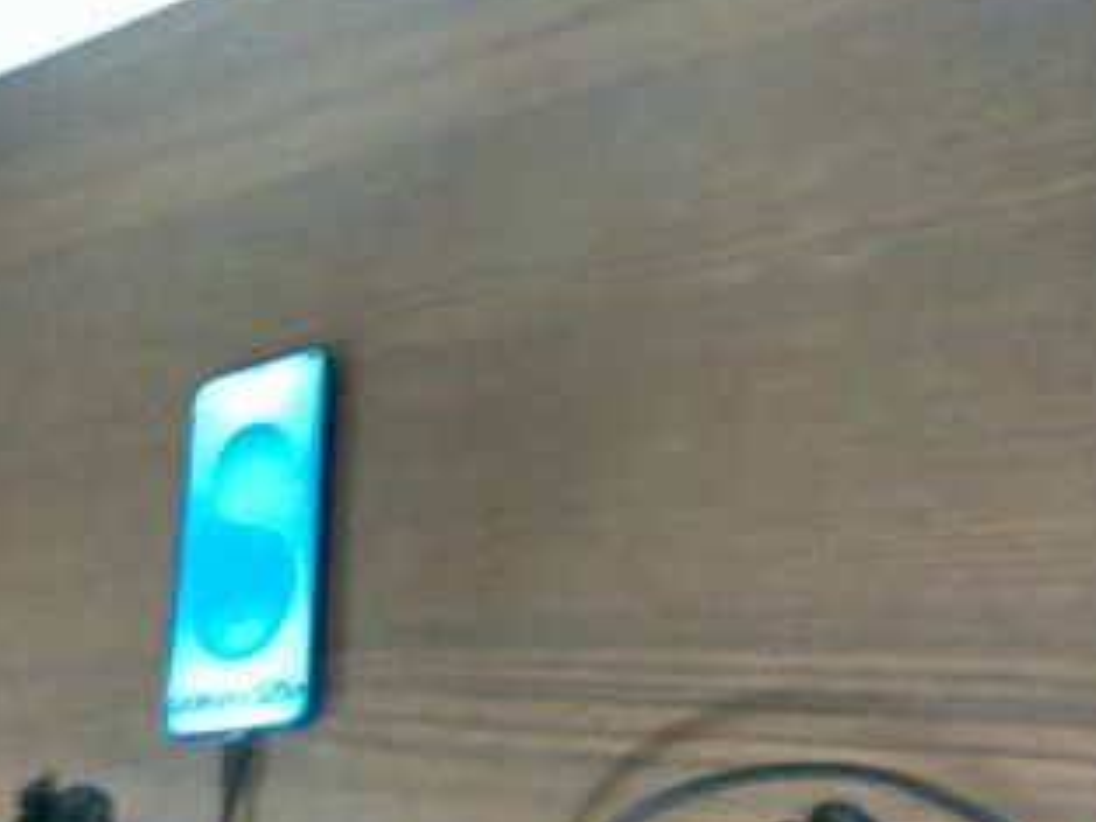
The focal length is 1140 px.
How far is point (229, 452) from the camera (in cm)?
49.2
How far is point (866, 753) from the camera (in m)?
0.331
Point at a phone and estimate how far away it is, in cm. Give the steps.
Pixel: (253, 501)
Edge pixels: (238, 733), (260, 366)
Size in pixels = sqrt((260 - 238)^2 + (733 - 366)^2) = 368 px
Actual size ≈ 15.6 cm
Distance from the camera = focal length * actual size / size in pixels = 1140 * 15.6 / 368 = 48.3 cm
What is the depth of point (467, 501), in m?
0.432
